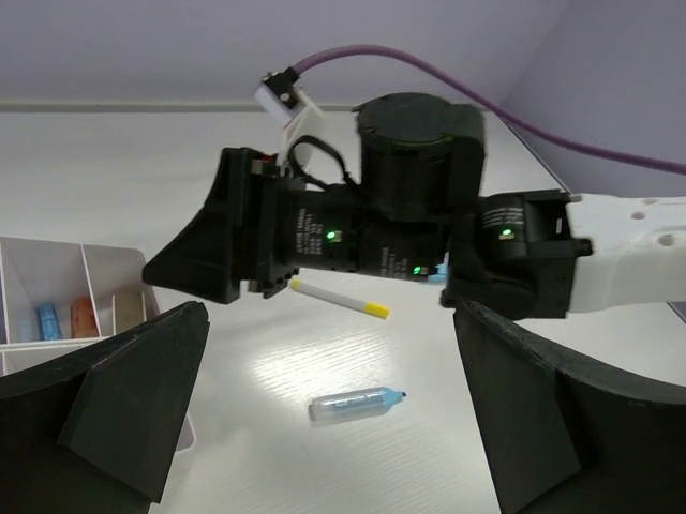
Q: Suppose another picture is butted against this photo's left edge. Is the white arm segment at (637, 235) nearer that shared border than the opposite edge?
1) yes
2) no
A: 2
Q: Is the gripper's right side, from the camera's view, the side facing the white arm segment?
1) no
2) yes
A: 2
